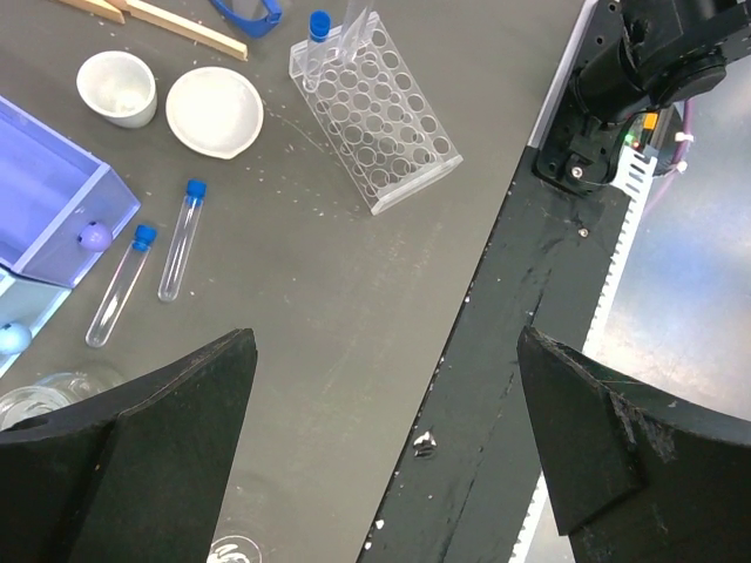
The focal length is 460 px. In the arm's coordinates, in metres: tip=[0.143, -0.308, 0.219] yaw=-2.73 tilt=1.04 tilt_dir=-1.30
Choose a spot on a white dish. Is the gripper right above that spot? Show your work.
White dish: at (215, 108)
Where the gripper would land: (325, 347)
Error right in the image ≈ -0.086 m
Error up in the image ≈ 0.172 m
Image right, in the arm's axes = (cos(yaw), sin(yaw)) = (cos(-2.73), sin(-2.73)) = (-0.916, -0.400)
Image up, in the arm's axes = (-sin(yaw), cos(yaw)) = (0.400, -0.916)
Move = error right × image right + error up × image up = -0.086 × (-0.916, -0.400) + 0.172 × (0.400, -0.916) = (0.148, -0.123) m
Goal = tip + move = (0.143, -0.308) + (0.148, -0.123) = (0.291, -0.431) m
Distance to move = √(0.148² + (-0.123)²) = 0.192 m
Lined up (within 0.02 m)? 0.192 ≥ 0.02, so no
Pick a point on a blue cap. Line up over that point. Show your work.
Blue cap: at (319, 18)
Where the gripper would land: (325, 347)
Error right in the image ≈ -0.016 m
Error up in the image ≈ 0.200 m
Image right, in the arm's axes = (cos(yaw), sin(yaw)) = (cos(-2.73), sin(-2.73)) = (-0.916, -0.400)
Image up, in the arm's axes = (-sin(yaw), cos(yaw)) = (0.400, -0.916)
Move = error right × image right + error up × image up = -0.016 × (-0.916, -0.400) + 0.200 × (0.400, -0.916) = (0.095, -0.177) m
Goal = tip + move = (0.143, -0.308) + (0.095, -0.177) = (0.238, -0.485) m
Distance to move = √(0.095² + (-0.177)²) = 0.201 m
Lined up to begin with (within 0.02 m)? 0.201 ≥ 0.02, so no
